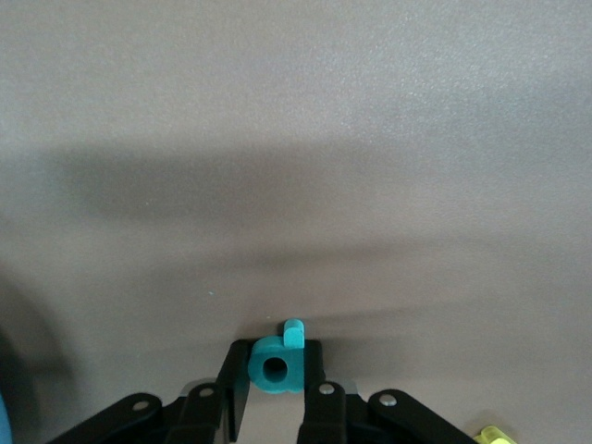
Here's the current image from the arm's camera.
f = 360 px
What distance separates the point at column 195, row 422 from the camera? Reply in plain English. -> The point at column 195, row 422 appears at a camera distance of 96 millimetres.
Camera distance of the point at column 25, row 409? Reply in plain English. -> The distance between the lens and the point at column 25, row 409 is 161 millimetres.
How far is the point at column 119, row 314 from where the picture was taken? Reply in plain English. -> The depth at the point at column 119, row 314 is 150 millimetres.
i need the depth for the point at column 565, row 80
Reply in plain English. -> The point at column 565, row 80 sits 126 millimetres from the camera.
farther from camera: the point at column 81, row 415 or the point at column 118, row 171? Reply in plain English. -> Between the point at column 81, row 415 and the point at column 118, row 171, the object deeper in the scene is the point at column 81, row 415.
